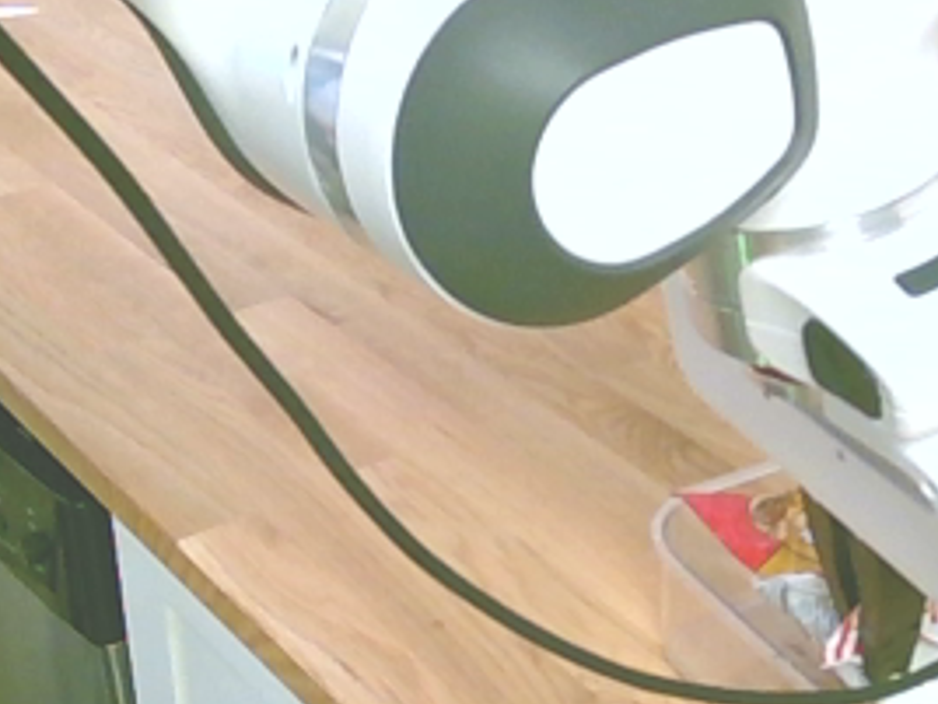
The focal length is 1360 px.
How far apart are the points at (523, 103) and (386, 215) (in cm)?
5.0
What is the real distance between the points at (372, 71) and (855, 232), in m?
0.139
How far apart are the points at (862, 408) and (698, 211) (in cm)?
8.5
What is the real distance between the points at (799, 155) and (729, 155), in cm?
2.2
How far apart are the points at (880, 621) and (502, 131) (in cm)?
27.1
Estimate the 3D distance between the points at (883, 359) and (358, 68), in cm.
15.0
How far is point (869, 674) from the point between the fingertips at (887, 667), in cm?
1.4
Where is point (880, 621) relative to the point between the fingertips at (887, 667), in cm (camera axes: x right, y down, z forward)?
-1.1, -2.0, -3.8
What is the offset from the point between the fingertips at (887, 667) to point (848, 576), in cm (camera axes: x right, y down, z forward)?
-2.3, -3.6, -3.8
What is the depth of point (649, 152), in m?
0.299
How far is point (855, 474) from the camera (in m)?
0.431
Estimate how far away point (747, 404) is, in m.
0.490
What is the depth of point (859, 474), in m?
0.429
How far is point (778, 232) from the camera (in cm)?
37.1
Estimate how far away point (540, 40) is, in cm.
28.1
